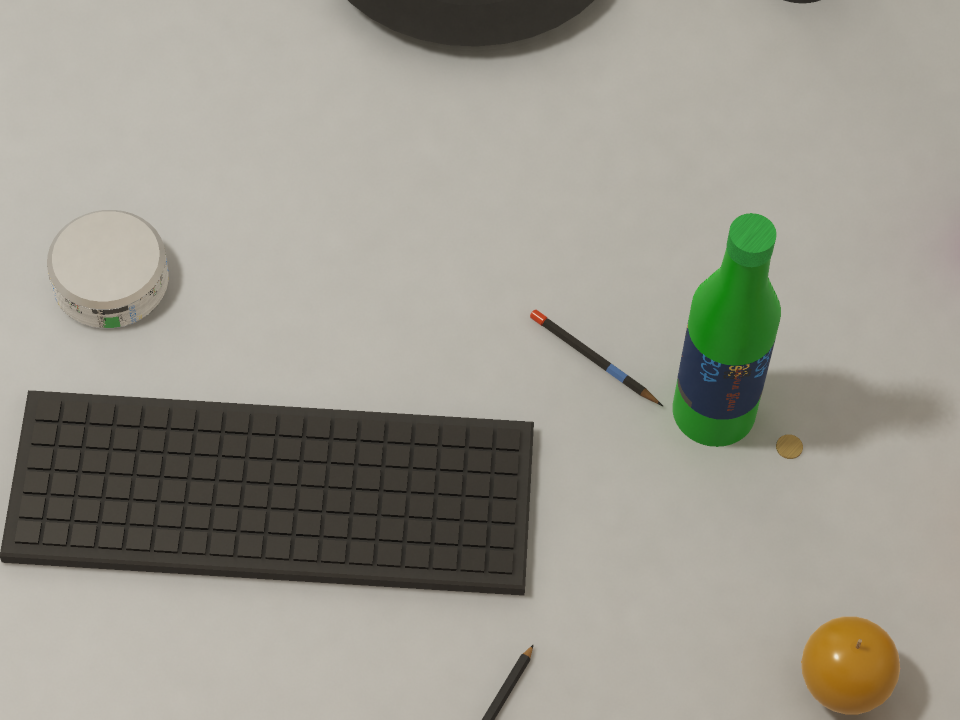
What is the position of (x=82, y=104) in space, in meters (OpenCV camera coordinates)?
(-0.303, -0.195, 1.890)

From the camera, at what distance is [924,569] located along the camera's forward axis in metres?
1.71

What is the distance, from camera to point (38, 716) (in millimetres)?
1640

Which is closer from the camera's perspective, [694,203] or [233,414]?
[233,414]

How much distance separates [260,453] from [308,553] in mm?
85

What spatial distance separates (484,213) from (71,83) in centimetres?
33.7

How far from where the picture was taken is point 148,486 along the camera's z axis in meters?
1.71

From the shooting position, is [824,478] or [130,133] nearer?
[824,478]

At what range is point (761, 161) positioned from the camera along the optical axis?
1.88 metres

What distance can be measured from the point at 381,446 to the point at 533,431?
108mm

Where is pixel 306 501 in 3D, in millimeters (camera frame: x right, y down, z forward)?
(-119, 97, 1705)

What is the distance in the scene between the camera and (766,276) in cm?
159.9

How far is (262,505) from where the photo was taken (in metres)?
1.70

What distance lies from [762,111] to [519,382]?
307mm

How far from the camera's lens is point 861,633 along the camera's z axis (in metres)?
1.62

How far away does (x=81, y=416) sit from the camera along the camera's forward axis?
1734 mm
